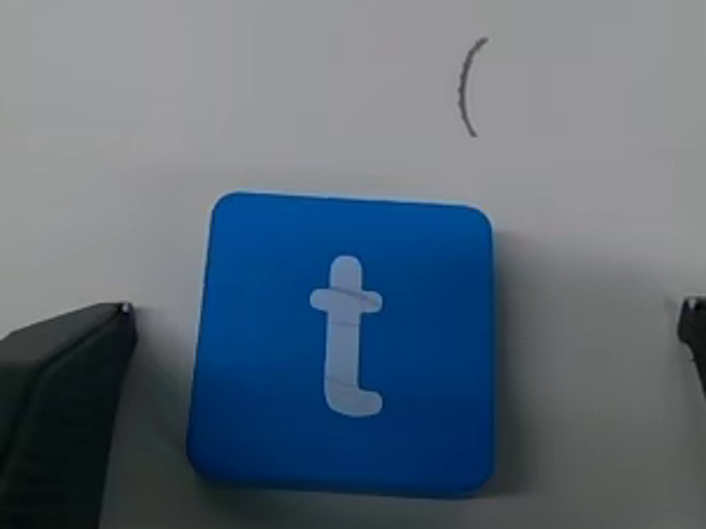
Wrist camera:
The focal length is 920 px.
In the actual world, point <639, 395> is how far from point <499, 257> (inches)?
About 0.9in

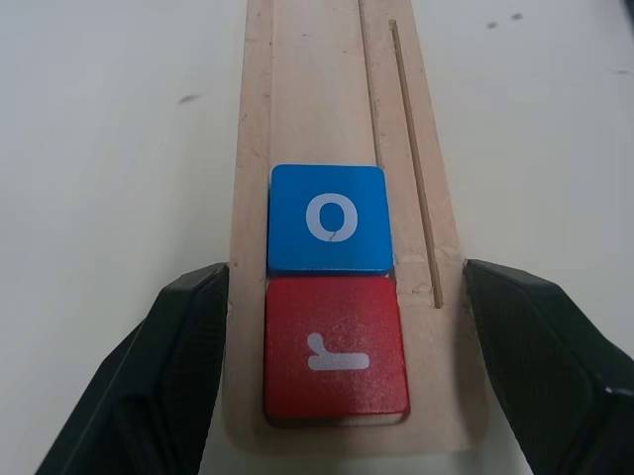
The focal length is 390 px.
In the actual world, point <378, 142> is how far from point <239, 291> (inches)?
About 2.4in

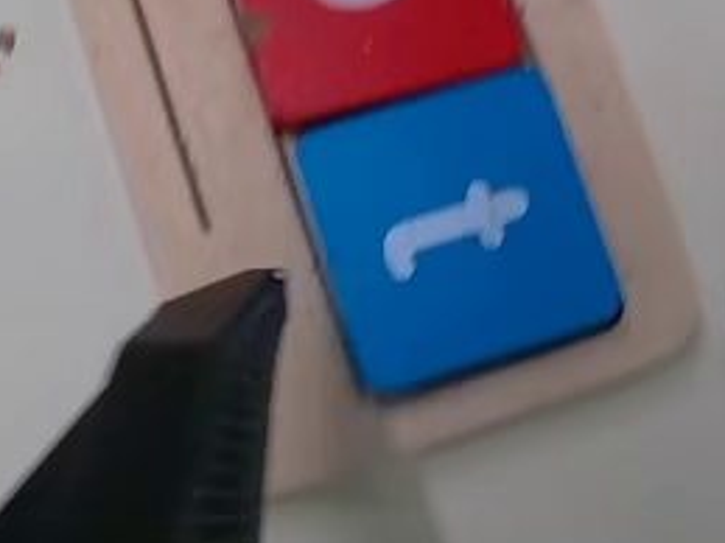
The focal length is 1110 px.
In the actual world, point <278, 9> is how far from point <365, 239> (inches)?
About 1.2in

